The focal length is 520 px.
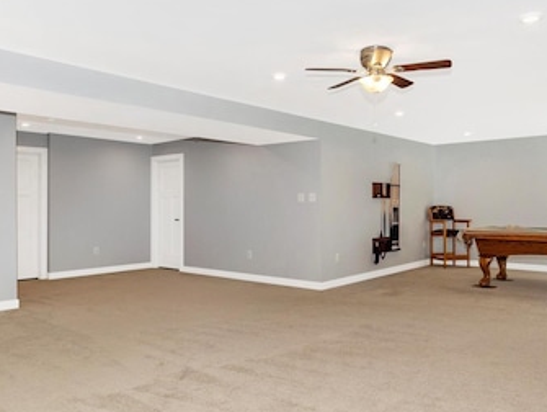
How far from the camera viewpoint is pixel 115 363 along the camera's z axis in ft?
12.6

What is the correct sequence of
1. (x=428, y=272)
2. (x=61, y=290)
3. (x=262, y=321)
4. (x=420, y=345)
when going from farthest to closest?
(x=428, y=272), (x=61, y=290), (x=262, y=321), (x=420, y=345)

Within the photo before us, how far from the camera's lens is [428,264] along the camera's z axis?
975cm

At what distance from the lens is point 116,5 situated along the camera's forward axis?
3.12 m

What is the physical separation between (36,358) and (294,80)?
10.7 feet

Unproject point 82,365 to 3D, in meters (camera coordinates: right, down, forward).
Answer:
(-1.42, 1.18, 3.80)

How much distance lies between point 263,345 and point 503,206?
269 inches

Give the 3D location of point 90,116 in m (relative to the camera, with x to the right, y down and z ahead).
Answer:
(-1.89, -0.92, 5.35)

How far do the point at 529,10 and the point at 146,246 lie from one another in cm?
764

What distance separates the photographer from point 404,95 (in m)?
5.64

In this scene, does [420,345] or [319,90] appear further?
[319,90]

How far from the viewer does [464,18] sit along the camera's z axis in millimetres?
3354

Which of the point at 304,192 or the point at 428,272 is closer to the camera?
the point at 304,192

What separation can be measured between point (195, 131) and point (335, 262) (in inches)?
110

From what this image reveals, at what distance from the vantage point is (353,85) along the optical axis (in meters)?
5.10

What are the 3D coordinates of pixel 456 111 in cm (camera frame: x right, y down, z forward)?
(233, -119, 662)

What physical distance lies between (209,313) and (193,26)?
318 centimetres

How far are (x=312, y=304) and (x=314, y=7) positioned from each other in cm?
379

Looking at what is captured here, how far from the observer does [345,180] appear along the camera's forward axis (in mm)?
7692

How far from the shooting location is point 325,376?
3.57 m

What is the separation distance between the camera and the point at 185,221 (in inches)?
351

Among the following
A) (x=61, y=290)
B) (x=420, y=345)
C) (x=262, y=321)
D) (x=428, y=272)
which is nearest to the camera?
(x=420, y=345)
